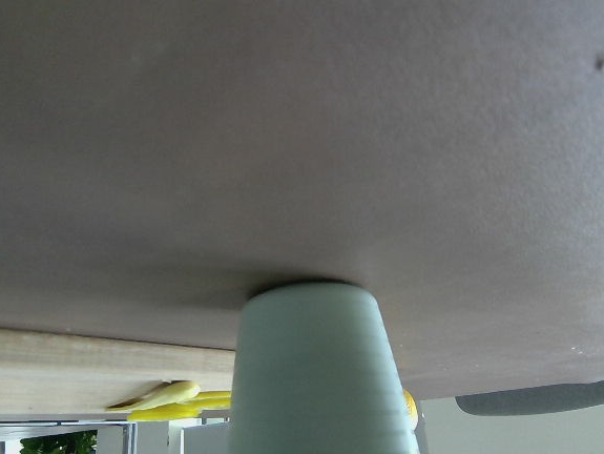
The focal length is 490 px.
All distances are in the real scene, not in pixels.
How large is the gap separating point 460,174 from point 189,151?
64 mm

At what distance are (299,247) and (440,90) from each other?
7.6cm

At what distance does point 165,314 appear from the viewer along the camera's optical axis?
0.214 meters

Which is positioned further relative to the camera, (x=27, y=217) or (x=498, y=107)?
(x=27, y=217)

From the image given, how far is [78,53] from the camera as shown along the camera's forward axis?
74 millimetres

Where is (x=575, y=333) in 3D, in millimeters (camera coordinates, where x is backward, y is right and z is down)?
(-338, 189, 74)

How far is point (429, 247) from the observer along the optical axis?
162mm

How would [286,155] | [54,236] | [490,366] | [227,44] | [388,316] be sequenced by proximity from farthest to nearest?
[490,366], [388,316], [54,236], [286,155], [227,44]

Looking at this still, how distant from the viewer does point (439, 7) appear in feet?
0.234

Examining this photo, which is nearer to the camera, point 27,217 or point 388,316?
point 27,217

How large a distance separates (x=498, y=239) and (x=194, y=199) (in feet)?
0.327

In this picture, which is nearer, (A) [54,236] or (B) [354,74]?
(B) [354,74]

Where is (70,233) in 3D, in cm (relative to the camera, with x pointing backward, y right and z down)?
(-13.1, -6.3, 0.2)

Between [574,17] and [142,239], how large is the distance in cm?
11.3

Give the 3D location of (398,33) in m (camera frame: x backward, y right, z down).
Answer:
(-0.075, 0.015, -0.030)

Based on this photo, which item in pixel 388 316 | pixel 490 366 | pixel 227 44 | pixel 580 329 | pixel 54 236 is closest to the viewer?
pixel 227 44

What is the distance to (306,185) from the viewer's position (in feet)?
0.382

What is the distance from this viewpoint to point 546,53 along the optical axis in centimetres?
8.2

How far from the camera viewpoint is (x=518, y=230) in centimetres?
15.4

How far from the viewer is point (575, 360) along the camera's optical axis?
1.612 feet

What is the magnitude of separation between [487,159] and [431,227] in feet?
0.123

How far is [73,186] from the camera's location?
0.109 metres

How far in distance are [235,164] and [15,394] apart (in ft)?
0.914
